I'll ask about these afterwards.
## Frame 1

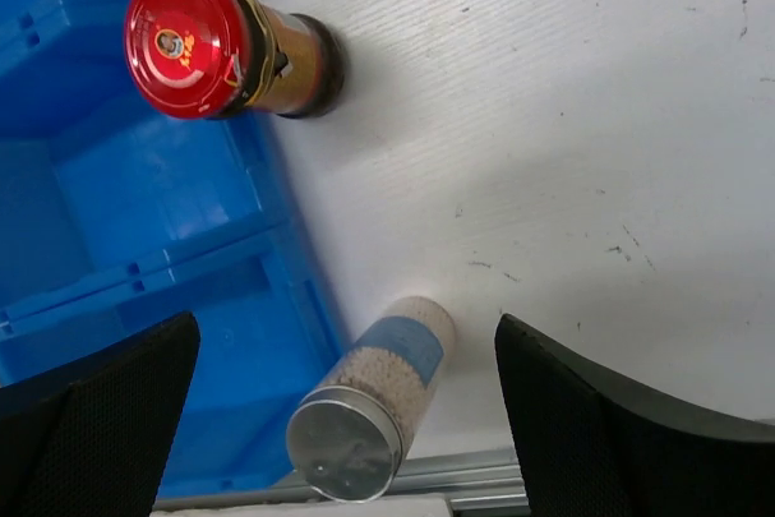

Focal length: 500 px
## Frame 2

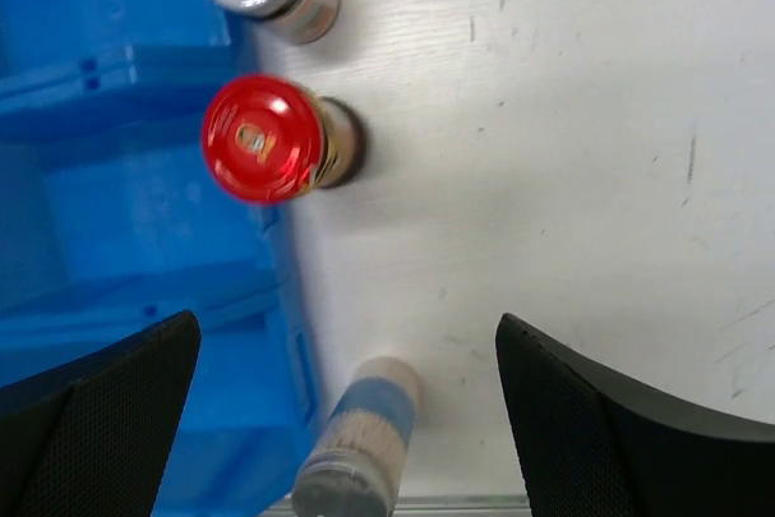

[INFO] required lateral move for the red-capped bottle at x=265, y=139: left
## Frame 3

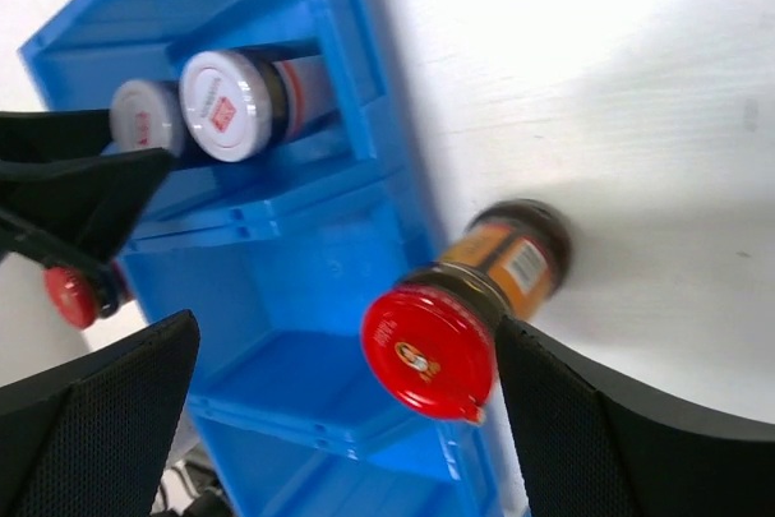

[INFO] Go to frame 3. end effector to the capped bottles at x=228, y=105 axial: 160 mm
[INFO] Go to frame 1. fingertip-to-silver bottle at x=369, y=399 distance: 100 mm
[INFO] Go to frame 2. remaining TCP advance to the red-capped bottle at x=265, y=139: 129 mm
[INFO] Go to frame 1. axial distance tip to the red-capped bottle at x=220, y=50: 130 mm
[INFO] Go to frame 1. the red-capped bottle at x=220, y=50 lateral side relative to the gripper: left
